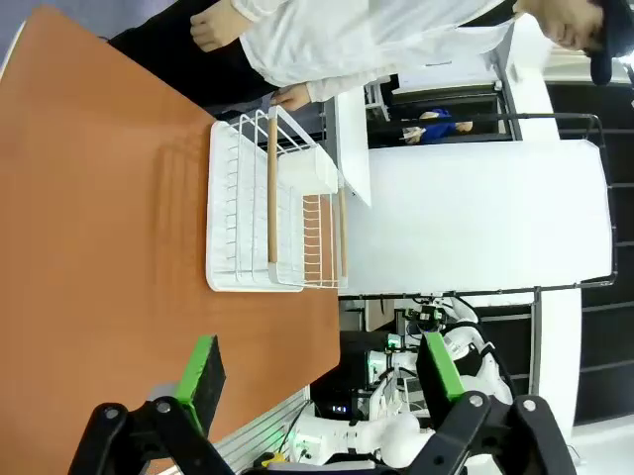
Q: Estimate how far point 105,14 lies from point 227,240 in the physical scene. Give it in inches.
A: ~52.9 in
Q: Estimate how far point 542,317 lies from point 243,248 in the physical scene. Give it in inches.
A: ~115.9 in
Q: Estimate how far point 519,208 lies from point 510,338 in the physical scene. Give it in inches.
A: ~63.1 in
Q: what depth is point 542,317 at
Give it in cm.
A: ~265.5 cm
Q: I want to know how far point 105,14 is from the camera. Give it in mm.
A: ~1141 mm
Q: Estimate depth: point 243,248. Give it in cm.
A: ~69.9 cm
